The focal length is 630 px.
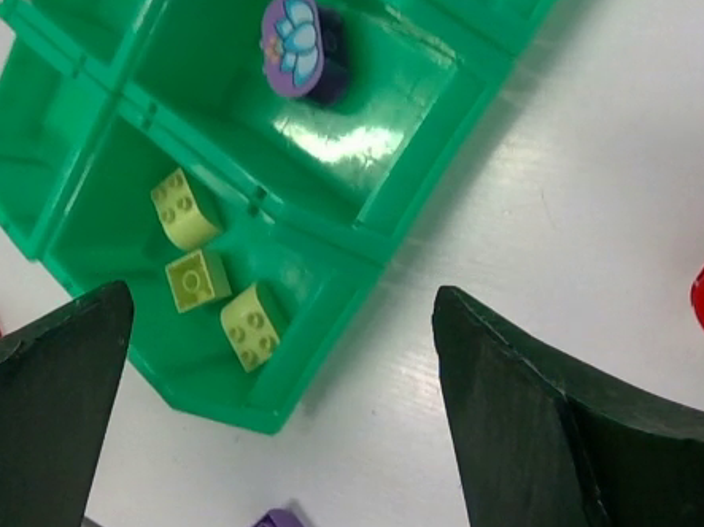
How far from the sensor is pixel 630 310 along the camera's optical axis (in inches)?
12.22

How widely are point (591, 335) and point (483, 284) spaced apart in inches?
2.26

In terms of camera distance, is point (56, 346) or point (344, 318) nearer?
point (56, 346)

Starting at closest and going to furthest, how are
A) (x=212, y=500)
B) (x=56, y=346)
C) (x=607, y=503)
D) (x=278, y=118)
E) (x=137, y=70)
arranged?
1. (x=607, y=503)
2. (x=56, y=346)
3. (x=137, y=70)
4. (x=278, y=118)
5. (x=212, y=500)

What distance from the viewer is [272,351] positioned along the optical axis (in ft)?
1.22

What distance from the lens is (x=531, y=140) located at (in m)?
0.33

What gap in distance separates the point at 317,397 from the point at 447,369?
0.26 metres

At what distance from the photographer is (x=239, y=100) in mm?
402

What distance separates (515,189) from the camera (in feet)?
1.08

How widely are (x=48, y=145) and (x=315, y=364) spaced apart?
0.995 feet

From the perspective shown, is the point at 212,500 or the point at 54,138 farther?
the point at 54,138

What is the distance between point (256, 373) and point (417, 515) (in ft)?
0.40

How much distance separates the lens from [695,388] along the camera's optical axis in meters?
0.30

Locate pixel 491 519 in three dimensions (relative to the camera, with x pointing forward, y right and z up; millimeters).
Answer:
(108, 23, -42)

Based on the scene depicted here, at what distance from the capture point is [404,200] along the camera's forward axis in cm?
31.7

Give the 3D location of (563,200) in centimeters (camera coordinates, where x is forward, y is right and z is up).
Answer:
(32.1, 10.6, 3.2)

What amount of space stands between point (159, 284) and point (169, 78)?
0.14 meters

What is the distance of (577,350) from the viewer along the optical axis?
0.32m

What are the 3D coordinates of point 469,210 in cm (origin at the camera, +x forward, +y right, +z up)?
(34.2, 6.3, 2.9)

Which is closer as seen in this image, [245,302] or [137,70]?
[137,70]

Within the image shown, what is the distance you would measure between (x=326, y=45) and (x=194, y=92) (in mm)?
93

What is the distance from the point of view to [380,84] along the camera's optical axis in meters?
0.36

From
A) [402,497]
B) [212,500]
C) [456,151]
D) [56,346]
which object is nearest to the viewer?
[56,346]
